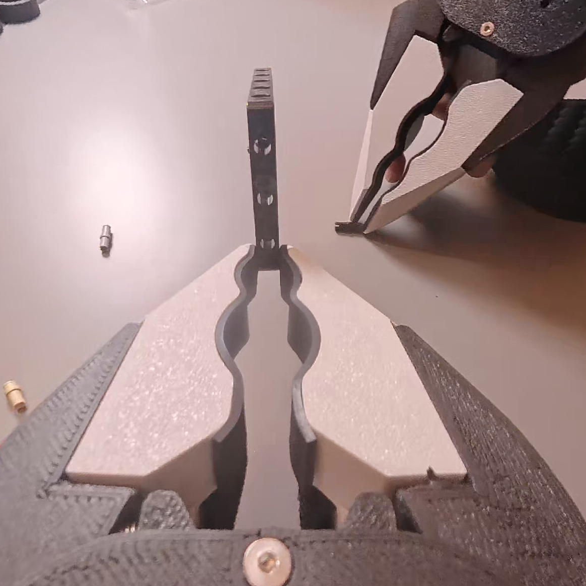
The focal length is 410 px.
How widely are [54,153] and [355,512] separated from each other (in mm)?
293

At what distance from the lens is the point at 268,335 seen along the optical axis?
20.7 centimetres

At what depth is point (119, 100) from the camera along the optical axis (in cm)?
30.6

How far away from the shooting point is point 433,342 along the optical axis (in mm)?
218

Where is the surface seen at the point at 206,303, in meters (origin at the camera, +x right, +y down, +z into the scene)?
(-0.022, 0.003, 0.102)

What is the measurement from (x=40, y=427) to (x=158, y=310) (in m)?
0.037

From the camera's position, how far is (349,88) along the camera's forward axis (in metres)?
0.357

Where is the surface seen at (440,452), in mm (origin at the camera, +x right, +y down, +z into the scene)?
(24, 27, 70)

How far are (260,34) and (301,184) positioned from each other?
0.220m

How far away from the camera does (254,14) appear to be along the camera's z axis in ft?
1.384

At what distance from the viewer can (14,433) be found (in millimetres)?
68

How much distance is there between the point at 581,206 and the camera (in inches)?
11.15

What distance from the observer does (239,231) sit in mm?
245

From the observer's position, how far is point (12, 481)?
0.061m

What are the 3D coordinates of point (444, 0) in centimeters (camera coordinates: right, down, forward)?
(7.3, -14.2, 20.1)
